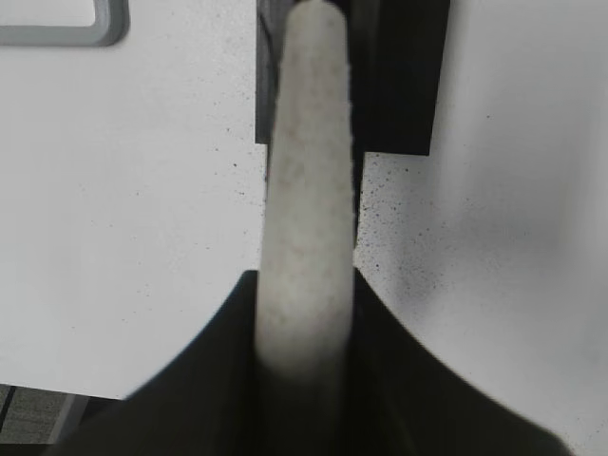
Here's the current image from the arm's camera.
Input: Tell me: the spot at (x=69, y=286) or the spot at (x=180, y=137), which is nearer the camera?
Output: the spot at (x=180, y=137)
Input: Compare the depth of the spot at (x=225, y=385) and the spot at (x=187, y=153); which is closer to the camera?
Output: the spot at (x=225, y=385)
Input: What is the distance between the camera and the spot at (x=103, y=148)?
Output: 23.2 centimetres
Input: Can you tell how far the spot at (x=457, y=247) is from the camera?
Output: 22.5 centimetres
